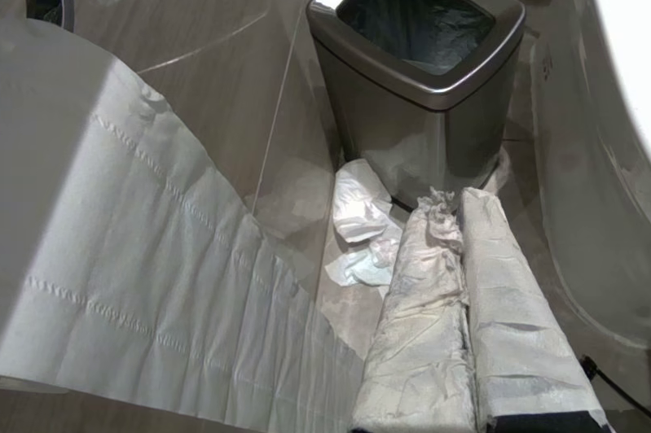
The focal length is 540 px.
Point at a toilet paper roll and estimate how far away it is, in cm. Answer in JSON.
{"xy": [85, 273], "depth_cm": 14.9}
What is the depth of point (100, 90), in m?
0.156
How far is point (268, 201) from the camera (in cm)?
54.9
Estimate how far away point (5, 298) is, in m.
0.129
